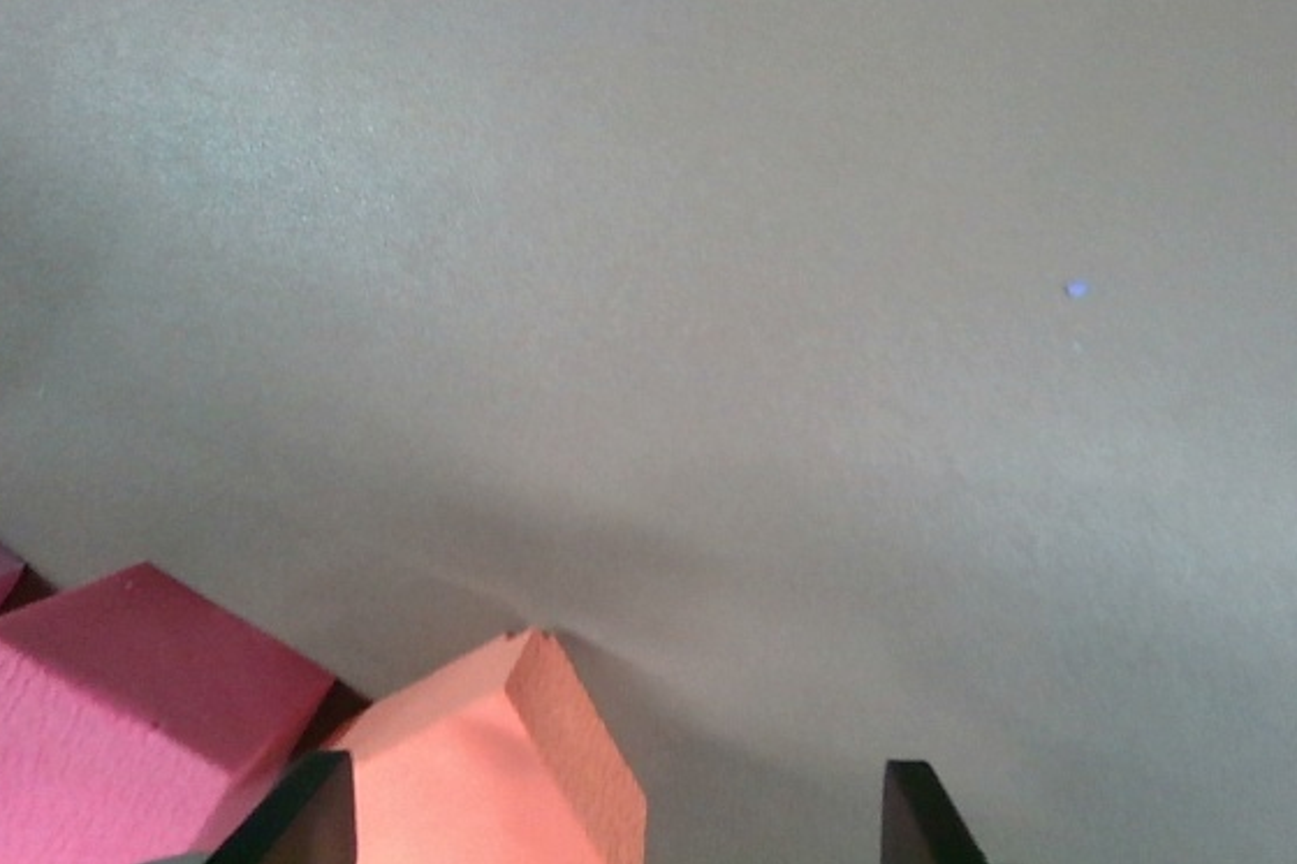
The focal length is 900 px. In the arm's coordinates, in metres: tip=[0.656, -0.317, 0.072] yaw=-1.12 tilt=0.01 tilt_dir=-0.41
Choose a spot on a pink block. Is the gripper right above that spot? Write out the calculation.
Pink block: at (110, 723)
Where the gripper would land: (636, 674)
Gap right in the image ~ -0.106 m
Gap up in the image ~ 0.010 m (measured in the arm's xy plane; from this camera angle, the point appears below the landing spot)
Image right, in the arm's axes = (cos(yaw), sin(yaw)) = (cos(-1.12), sin(-1.12)) = (0.436, -0.900)
Image up, in the arm's axes = (-sin(yaw), cos(yaw)) = (0.900, 0.436)
Move = gap right * image right + gap up * image up = -0.106 * (0.436, -0.900) + 0.010 * (0.900, 0.436) = (-0.037, 0.100) m
New position = tip + move = (0.656, -0.317) + (-0.037, 0.100) = (0.619, -0.217) m
Length of the move = sqrt((-0.037)**2 + 0.100**2) = 0.107 m
Lined up (within 0.02 m)? 0.107 >= 0.02, so no
